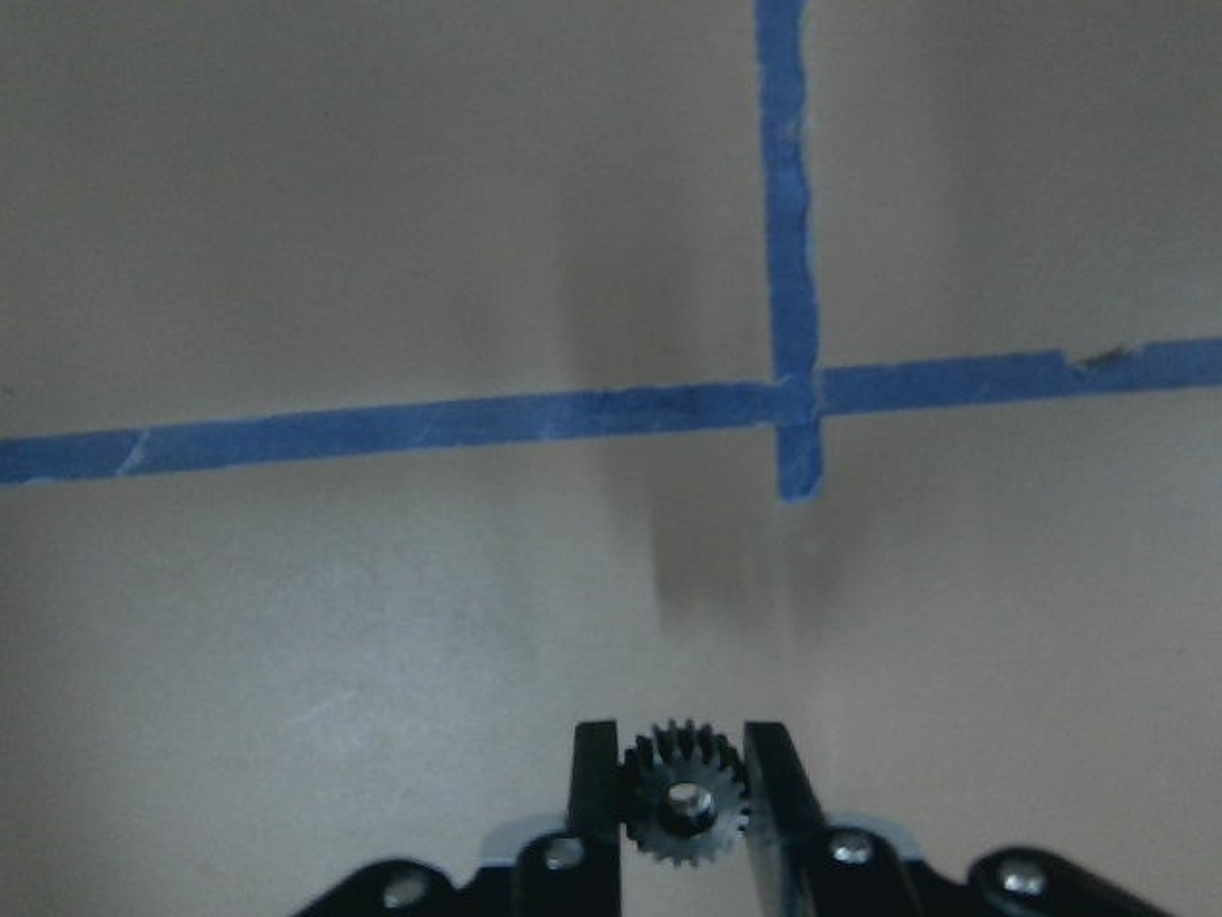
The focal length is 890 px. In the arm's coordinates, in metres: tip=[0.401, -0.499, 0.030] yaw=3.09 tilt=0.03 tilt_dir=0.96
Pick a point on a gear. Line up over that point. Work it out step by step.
Gear: pixel (684, 778)
Going straight down, the gripper lands at: (680, 778)
Error right in the picture ~ 0.000 m
Error up in the picture ~ 0.011 m
Picture right, in the arm's axes = (cos(yaw), sin(yaw)) = (cos(3.09), sin(3.09)) = (-0.999, 0.052)
Picture up, in the arm's axes = (-sin(yaw), cos(yaw)) = (-0.052, -0.999)
Move = error right * picture right + error up * picture up = 0.000 * (-0.999, 0.052) + 0.011 * (-0.052, -0.999) = (-0.001, -0.011) m
Goal = tip + move = (0.401, -0.499) + (-0.001, -0.011) = (0.400, -0.510) m
Length of the move = sqrt((-0.001)**2 + (-0.011)**2) = 0.011 m
Lined up before the move (within 0.02 m)? 0.011 < 0.02, so yes
